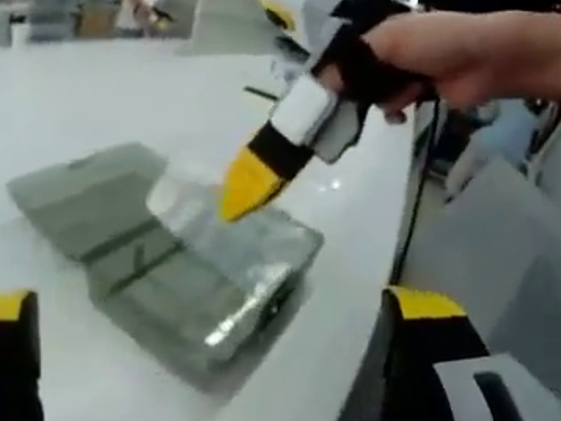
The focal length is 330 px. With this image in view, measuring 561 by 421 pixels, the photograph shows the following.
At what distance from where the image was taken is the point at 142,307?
0.587 ft

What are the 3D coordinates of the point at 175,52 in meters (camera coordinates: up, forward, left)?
(0.586, 1.098, 0.380)

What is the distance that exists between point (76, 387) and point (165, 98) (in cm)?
59.7

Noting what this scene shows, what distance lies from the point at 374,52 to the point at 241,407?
0.731 ft

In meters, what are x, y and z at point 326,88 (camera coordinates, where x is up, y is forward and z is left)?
(0.057, 0.153, -0.024)

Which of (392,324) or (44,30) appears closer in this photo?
(392,324)

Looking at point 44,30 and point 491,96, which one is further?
point 44,30

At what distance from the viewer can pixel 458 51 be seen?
0.151 m

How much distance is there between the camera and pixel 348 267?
34.5 centimetres

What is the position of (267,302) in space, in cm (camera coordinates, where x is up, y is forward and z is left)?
(-6.2, 21.9, 0.6)

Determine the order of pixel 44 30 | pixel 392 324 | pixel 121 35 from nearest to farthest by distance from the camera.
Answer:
pixel 392 324
pixel 121 35
pixel 44 30

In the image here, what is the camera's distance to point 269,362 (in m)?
0.227

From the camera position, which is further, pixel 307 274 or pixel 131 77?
pixel 131 77

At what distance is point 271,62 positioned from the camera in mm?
1406

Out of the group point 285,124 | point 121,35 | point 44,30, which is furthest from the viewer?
point 44,30

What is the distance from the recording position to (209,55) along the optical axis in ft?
3.940

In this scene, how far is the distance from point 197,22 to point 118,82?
0.564m

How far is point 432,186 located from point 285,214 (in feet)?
9.329

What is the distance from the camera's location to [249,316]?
0.256m

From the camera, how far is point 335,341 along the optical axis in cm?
26.0

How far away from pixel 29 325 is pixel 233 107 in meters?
0.664

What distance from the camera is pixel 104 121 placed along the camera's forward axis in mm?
456

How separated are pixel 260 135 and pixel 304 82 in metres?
0.037
